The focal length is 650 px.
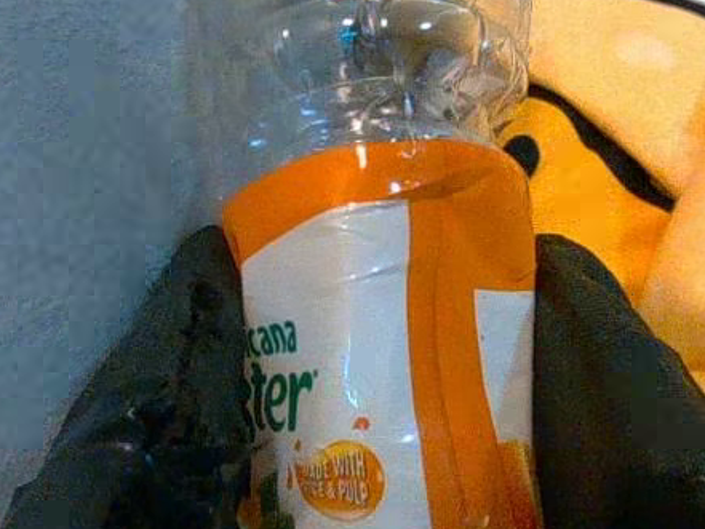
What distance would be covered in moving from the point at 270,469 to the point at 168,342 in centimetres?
2.0

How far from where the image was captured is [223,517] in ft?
0.226

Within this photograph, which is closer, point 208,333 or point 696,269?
point 208,333

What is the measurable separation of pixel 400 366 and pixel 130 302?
0.127 ft

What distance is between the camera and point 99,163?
0.084 metres

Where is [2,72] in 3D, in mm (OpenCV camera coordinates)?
(-44, -24, 78)

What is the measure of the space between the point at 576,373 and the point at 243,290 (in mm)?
41

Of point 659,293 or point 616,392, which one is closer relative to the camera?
point 616,392

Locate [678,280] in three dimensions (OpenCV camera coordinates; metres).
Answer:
(0.055, 0.003, 0.111)

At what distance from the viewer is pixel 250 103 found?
9.0cm

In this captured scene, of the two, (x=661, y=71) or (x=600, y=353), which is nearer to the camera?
(x=600, y=353)

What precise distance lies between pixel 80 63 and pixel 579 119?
0.311ft

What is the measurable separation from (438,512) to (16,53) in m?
0.075

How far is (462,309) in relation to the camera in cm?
7.7

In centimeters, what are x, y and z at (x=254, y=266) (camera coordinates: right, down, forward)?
(-1.3, 0.0, 8.2)

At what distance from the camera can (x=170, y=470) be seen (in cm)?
6.5

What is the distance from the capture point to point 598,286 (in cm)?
8.0

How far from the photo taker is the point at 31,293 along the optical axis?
3.06 inches

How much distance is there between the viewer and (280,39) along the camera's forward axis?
8.8 cm

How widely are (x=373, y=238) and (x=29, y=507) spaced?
44 millimetres

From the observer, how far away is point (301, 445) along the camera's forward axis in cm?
7.6
